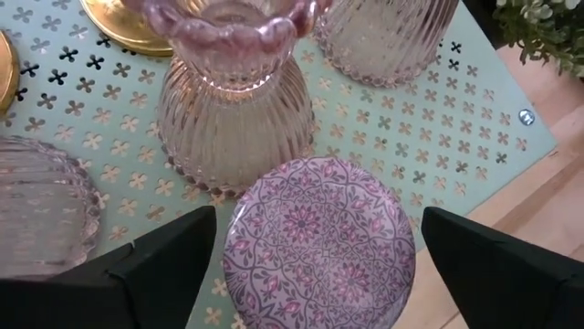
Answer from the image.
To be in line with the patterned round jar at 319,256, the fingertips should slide 0.3 cm left.
